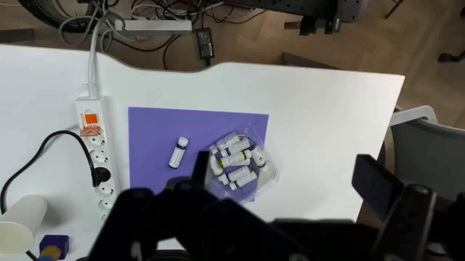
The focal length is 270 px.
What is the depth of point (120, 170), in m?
0.64
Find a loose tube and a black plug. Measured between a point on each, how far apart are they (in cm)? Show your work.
Loose tube: pixel (178, 154), depth ≈ 63.0 cm
Black plug: pixel (102, 175), depth ≈ 59.5 cm
Gap in the image plane ≈ 16.8 cm
Depth gap = 63.0 - 59.5 = 3.5 cm
Distance = √(gap in the image plane² + depth gap²) = √(16.8² + 3.5²) = 17.2 cm
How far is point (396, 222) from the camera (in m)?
0.09
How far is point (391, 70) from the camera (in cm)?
157.9
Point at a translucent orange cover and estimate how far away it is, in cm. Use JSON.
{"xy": [91, 131], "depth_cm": 55.0}
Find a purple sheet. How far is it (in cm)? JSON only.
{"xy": [156, 127], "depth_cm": 61.2}
